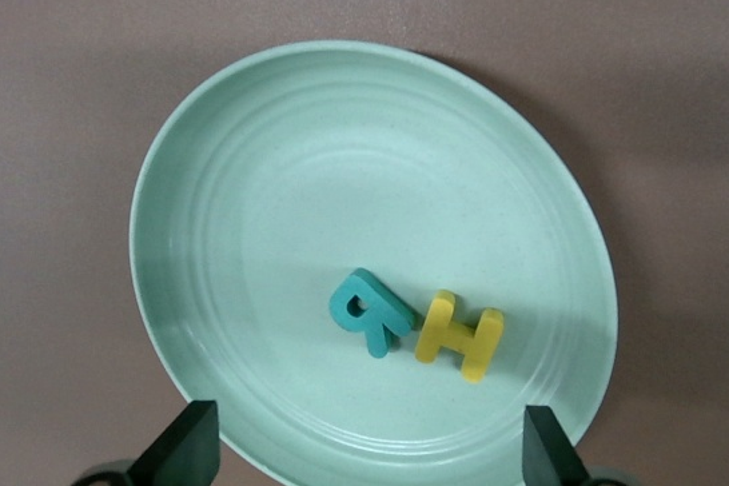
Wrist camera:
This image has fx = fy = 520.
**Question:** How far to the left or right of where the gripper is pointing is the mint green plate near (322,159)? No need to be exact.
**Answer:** Probably 0.02 m to the left.

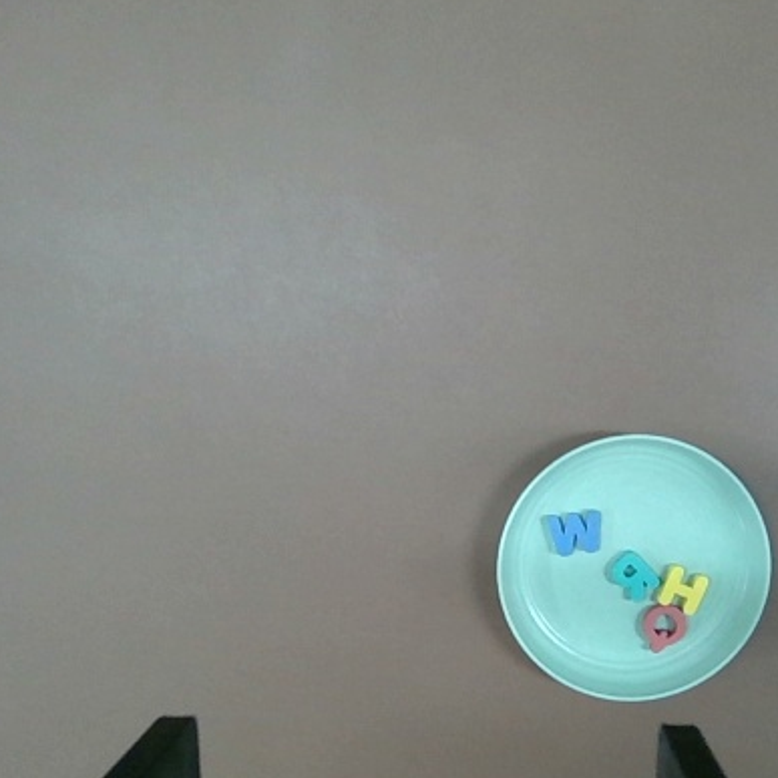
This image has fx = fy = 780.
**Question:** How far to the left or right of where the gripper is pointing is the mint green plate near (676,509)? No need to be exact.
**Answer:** Probably 0.16 m to the right.

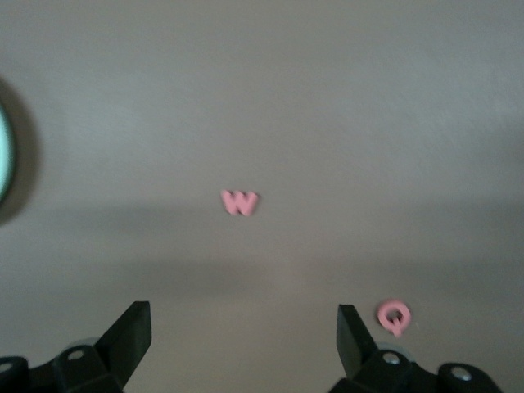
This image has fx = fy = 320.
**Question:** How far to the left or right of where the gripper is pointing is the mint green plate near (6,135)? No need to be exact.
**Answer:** Probably 0.26 m to the left.

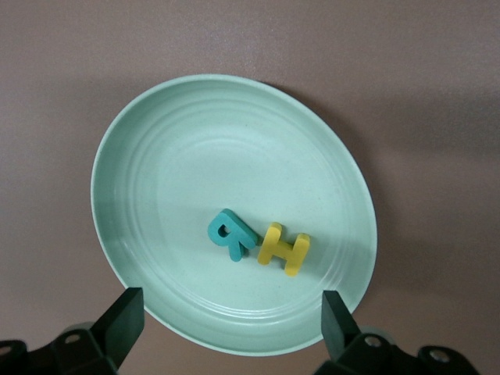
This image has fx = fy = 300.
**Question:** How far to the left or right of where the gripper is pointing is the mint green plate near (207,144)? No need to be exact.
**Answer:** Probably 0.02 m to the left.

